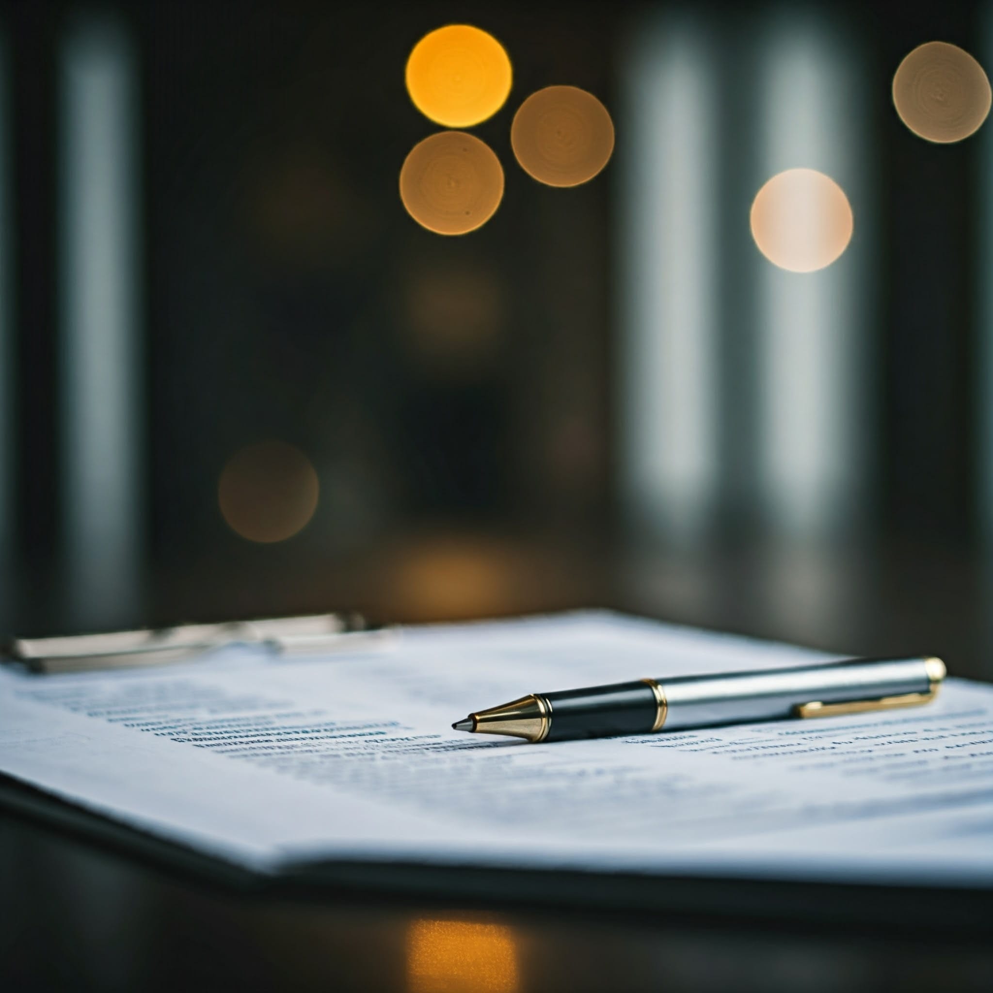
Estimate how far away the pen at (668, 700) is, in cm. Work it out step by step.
Edges: (451, 725), (944, 678)
True span parallel to the image plane: about 11.3 cm
Span in pixels = sqrt((944 - 451)^2 + (725 - 678)^2) = 495 px
Focal length: about 2810 px
Distance from the camera = focal length * true span / span in pixels = 2810 * 11.3 / 495 = 64.1 cm
